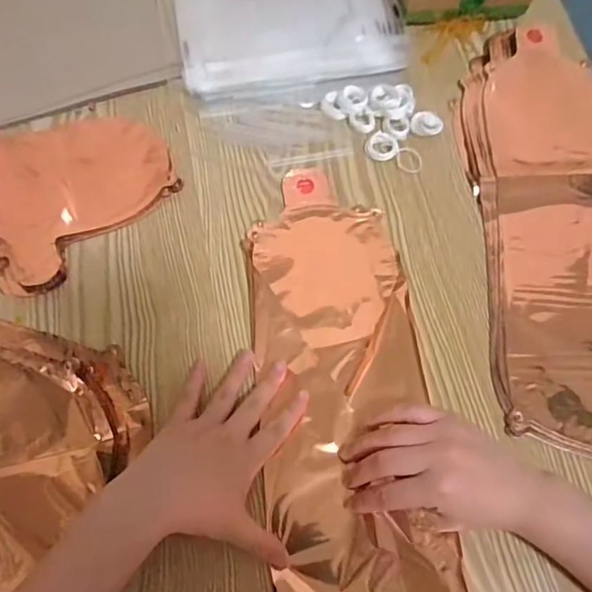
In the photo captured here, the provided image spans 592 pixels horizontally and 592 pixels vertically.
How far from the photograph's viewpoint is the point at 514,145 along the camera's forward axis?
50.3 cm

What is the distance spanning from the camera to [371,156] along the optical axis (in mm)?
500

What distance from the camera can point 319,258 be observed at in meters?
0.443

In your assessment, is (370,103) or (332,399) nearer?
(332,399)

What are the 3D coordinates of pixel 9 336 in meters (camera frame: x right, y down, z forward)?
(-0.236, 0.035, 0.397)

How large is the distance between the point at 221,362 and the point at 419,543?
200 millimetres

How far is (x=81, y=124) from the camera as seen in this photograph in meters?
0.501

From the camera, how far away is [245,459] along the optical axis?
342 mm

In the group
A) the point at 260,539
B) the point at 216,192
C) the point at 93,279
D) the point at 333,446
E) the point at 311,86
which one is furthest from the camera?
the point at 311,86

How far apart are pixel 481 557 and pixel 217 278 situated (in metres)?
0.299

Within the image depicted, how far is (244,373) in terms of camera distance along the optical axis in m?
0.392

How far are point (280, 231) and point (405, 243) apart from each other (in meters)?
0.109

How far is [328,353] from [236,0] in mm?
392

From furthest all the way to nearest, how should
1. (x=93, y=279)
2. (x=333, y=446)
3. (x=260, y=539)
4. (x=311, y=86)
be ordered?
(x=311, y=86) → (x=93, y=279) → (x=333, y=446) → (x=260, y=539)

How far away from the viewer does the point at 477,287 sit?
0.439 m

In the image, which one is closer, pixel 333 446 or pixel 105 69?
pixel 333 446

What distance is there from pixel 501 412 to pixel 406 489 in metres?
0.118

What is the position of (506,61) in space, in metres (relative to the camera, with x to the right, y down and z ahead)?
(0.201, -0.217, 0.553)

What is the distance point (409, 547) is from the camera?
0.318 m

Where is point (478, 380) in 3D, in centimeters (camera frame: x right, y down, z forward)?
(14.4, 7.1, 40.0)

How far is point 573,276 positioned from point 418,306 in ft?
0.440

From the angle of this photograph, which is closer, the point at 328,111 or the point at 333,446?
the point at 333,446

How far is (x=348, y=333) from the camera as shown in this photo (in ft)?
1.344
